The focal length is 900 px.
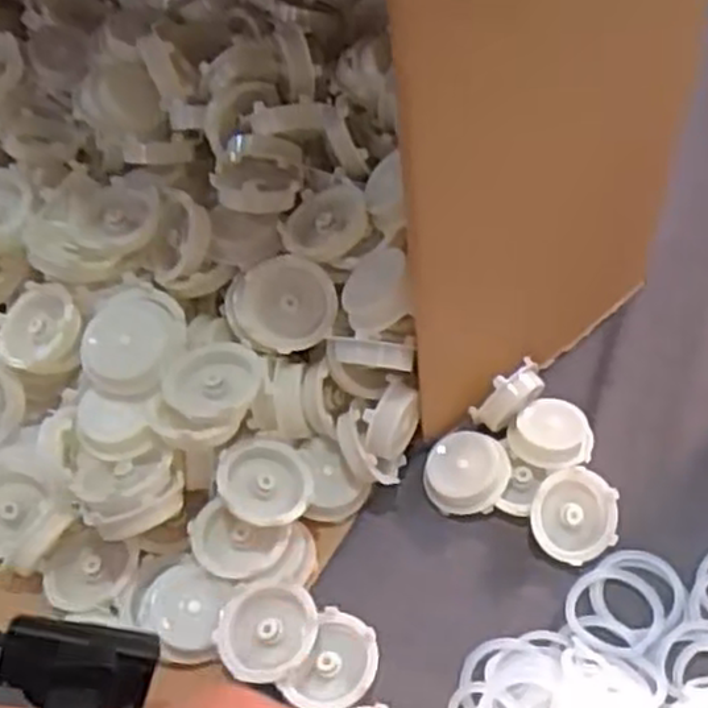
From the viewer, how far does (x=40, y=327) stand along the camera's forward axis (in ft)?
2.043

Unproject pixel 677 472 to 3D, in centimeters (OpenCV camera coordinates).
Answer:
(22.3, 8.2, 59.6)

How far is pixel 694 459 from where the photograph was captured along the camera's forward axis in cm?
60.1

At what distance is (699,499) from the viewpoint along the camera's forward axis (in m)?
0.581

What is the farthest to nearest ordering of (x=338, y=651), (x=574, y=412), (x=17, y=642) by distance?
(x=574, y=412) > (x=338, y=651) > (x=17, y=642)

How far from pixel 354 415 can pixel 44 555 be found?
20.8 centimetres

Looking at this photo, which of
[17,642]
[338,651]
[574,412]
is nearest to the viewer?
[17,642]

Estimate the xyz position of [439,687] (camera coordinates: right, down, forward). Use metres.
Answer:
(0.052, 0.198, 0.531)

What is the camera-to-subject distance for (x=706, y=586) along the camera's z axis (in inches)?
21.46

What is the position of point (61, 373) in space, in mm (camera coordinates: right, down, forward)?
(-191, 14, 632)

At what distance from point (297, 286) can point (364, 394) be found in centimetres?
8.1

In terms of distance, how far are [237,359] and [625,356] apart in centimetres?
28.9

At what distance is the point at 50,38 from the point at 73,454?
0.362 metres

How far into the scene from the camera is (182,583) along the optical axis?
0.565m

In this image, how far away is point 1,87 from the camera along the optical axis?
2.423 feet

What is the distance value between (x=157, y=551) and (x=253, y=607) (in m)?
0.077

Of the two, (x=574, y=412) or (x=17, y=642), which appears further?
(x=574, y=412)

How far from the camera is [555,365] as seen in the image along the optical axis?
26.36 inches

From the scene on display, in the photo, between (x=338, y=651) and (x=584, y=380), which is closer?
(x=338, y=651)

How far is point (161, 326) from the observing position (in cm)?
57.9

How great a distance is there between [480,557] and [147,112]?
37.8cm

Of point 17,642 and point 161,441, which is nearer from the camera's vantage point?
point 17,642

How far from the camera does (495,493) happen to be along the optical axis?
0.585 metres
